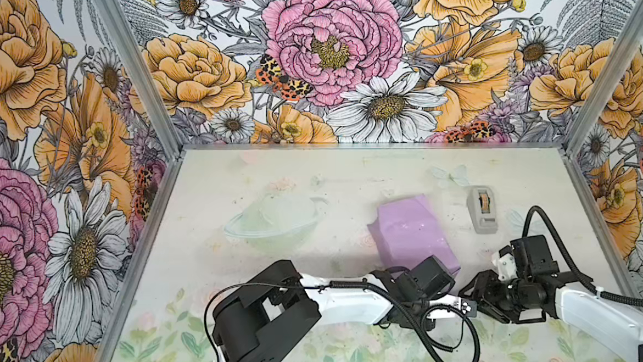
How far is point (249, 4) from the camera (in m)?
0.96
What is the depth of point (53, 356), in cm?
78.0
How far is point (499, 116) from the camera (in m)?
1.22
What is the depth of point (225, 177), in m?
1.18
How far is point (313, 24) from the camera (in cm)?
99.9
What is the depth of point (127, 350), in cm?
86.2
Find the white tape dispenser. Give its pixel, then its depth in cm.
(479, 201), 106.1 cm
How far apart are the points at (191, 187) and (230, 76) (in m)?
0.32
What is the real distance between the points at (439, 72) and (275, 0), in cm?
44.5
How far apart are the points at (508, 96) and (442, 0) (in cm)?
35.3
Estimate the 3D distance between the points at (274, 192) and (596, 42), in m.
0.91
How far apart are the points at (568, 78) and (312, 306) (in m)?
0.98
